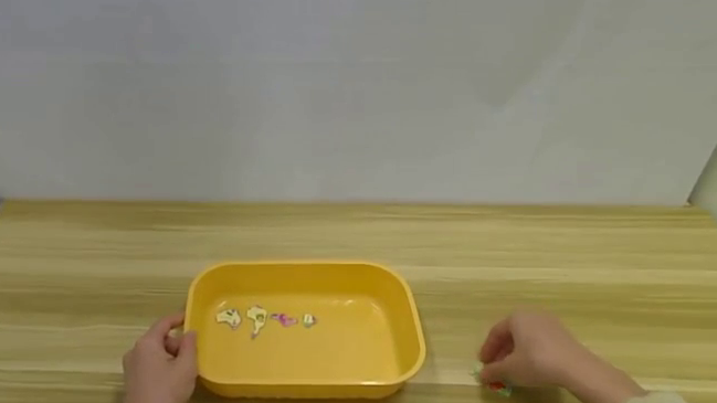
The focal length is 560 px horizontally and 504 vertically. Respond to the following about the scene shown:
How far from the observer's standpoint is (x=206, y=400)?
0.593 m

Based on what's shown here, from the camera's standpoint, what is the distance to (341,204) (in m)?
0.812

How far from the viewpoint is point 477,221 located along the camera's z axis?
0.822m

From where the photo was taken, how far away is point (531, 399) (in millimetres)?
646

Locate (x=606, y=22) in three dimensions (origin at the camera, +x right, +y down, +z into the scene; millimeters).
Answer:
(281, -232, 728)

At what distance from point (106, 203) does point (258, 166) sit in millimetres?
240

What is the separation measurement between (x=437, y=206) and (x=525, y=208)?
0.121 metres

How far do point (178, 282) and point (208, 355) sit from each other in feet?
0.394

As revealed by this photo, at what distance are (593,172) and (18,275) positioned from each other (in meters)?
0.792

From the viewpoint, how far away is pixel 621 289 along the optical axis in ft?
2.524

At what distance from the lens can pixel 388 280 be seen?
2.314ft

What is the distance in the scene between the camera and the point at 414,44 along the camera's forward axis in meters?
0.702

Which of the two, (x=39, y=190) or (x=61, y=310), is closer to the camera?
(x=61, y=310)

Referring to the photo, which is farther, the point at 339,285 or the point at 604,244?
the point at 604,244

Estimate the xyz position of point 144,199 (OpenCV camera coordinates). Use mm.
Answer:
(-313, -3, 790)

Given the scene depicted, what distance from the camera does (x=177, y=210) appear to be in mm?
777

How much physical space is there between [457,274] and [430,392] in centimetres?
17.4

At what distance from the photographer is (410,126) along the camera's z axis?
772 mm

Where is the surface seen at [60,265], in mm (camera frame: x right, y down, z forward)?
(-389, 95, 685)

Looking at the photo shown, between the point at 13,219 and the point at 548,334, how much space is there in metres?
0.688
